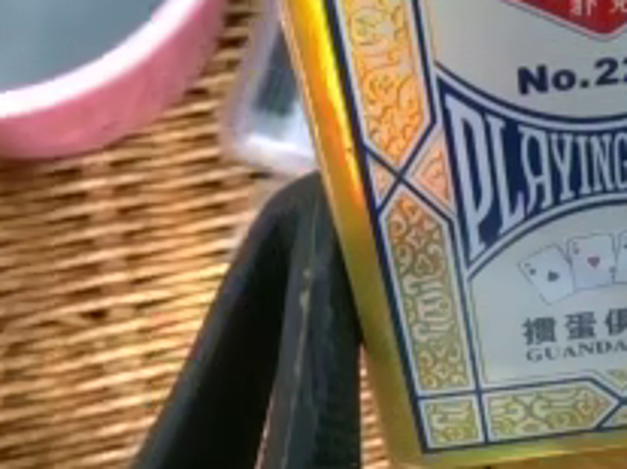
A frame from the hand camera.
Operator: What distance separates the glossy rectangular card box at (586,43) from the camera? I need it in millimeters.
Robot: Around 87 millimeters
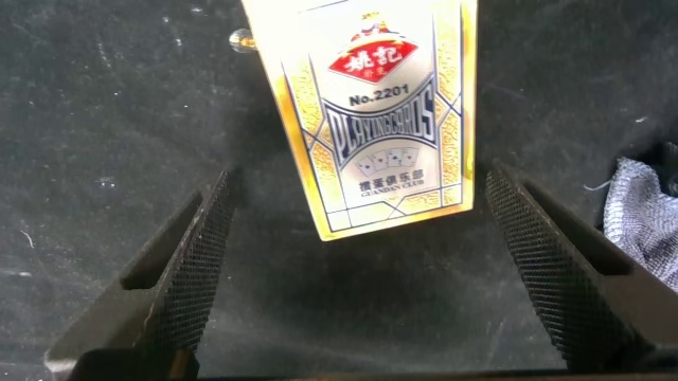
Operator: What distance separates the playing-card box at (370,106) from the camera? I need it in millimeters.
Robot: Around 102 millimeters
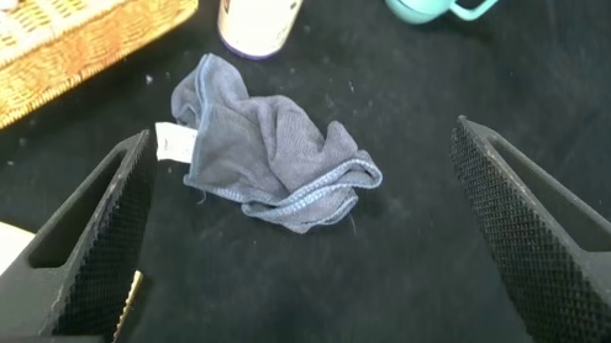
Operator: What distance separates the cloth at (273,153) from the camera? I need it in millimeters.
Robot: Around 271 millimeters
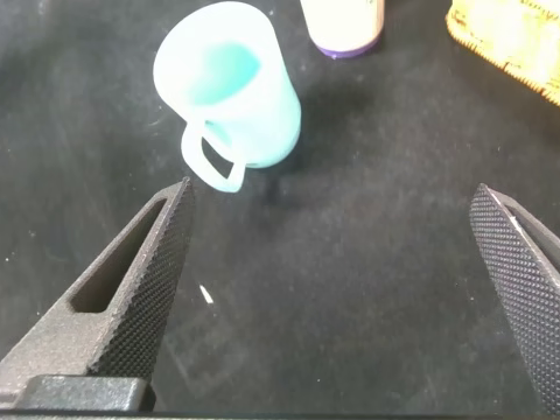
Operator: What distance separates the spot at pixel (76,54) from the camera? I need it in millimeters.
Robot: Around 413 millimeters
